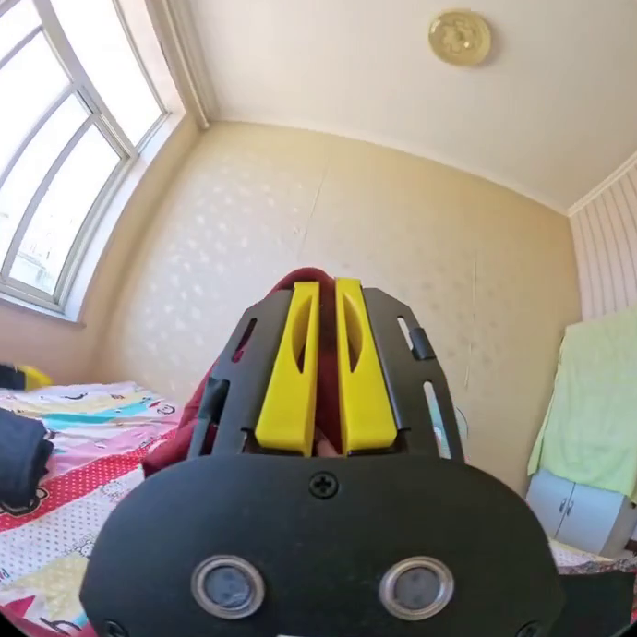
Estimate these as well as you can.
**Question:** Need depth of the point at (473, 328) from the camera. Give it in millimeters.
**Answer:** The point at (473, 328) has a depth from the camera of 1653 mm.

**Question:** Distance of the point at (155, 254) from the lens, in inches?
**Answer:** Along the camera's viewing axis, the point at (155, 254) is 71.9 in out.

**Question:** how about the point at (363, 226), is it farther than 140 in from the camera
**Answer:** nope

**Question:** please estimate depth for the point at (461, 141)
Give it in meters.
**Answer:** The z-distance from the camera to the point at (461, 141) is 1.653 m.

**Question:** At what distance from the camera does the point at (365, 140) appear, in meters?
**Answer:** In this image, the depth of the point at (365, 140) is roughly 2.016 m.

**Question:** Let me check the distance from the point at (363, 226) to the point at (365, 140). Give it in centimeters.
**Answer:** The Euclidean distance from the point at (363, 226) to the point at (365, 140) measures 96.8 cm.

